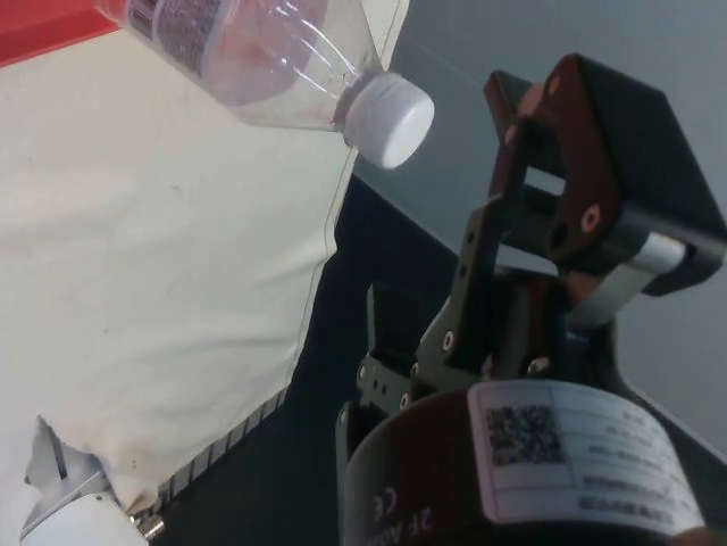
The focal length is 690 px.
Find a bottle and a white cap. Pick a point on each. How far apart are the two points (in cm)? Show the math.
Bottle: at (289, 63), depth: about 24.9 cm
White cap: at (390, 118), depth: about 24.4 cm
Difference in the image plane: about 4.2 cm
Depth difference = 24.9 - 24.4 = 0.5 cm
Straight-line distance = sqrt(difference in the image plane^2 + depth difference^2) = sqrt(4.2^2 + 0.5^2) = 4.2 cm
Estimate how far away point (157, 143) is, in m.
0.524
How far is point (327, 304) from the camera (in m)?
1.393
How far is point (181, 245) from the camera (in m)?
0.642
